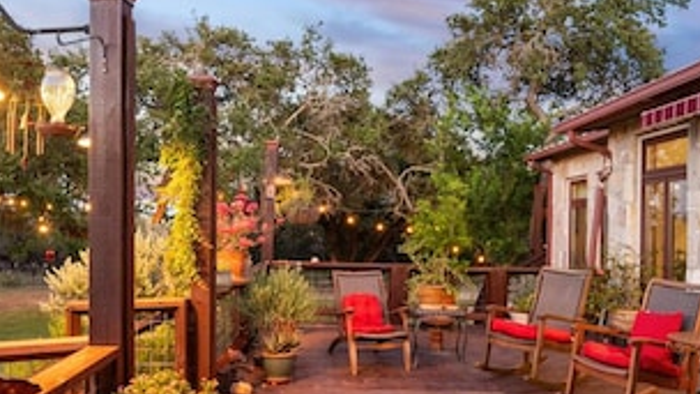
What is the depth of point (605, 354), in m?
4.941
